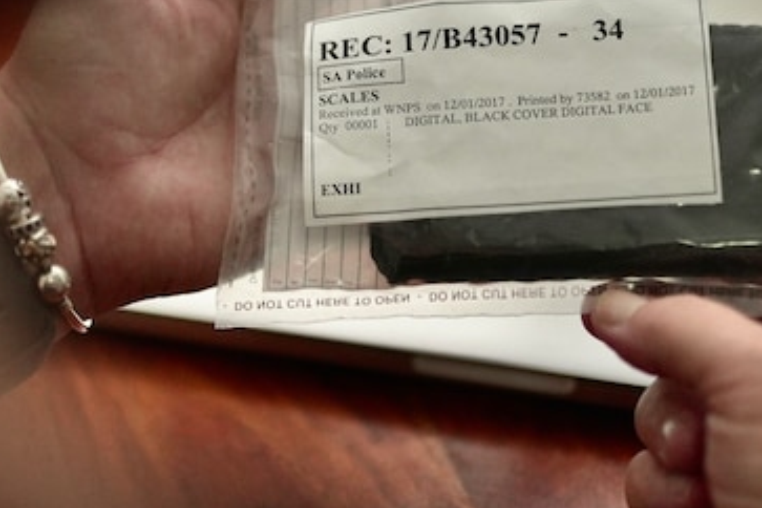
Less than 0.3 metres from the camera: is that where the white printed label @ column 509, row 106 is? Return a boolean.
False
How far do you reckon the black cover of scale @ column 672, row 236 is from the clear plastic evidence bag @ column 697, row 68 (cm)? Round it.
4 centimetres.
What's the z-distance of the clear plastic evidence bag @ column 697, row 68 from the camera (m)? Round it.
0.57 metres.
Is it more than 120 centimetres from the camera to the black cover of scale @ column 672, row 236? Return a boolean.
False
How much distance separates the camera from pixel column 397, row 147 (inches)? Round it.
23 inches.
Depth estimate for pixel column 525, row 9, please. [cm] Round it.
58 centimetres.
